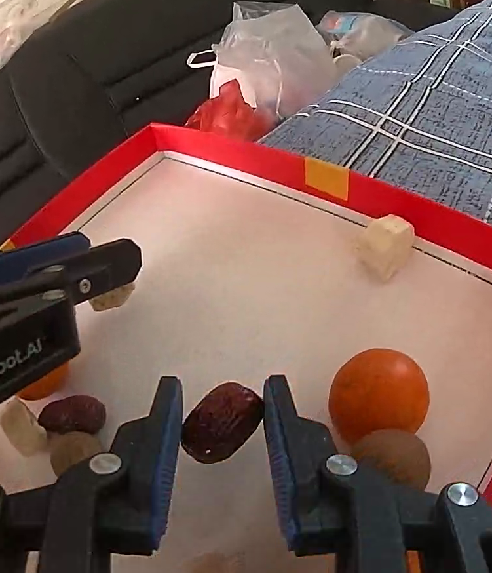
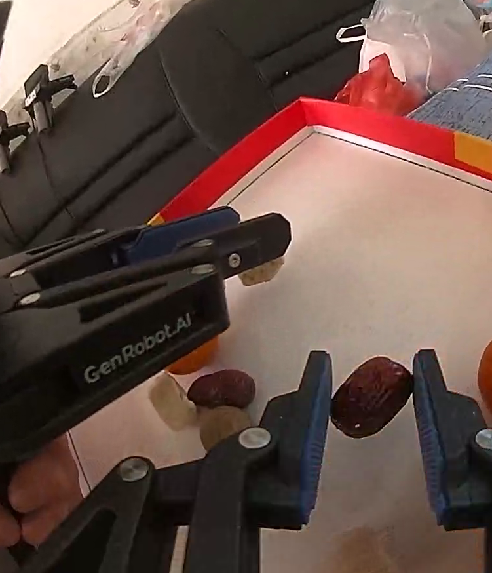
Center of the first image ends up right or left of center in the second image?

Right

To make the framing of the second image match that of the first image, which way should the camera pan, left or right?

Right

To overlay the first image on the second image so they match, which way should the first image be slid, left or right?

Right

